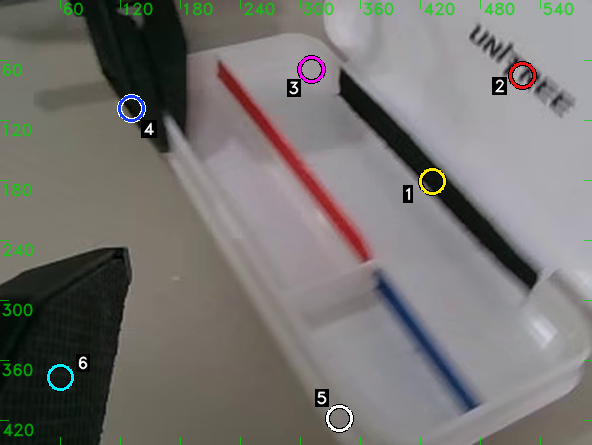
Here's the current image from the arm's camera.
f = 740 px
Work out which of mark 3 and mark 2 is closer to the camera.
The closer one is mark 2.
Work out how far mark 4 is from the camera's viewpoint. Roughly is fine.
Somewhere near 290 mm.
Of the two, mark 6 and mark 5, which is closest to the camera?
The nearer one is mark 6.
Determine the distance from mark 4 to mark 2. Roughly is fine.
148 mm
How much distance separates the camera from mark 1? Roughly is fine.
Estimated at 298 mm.
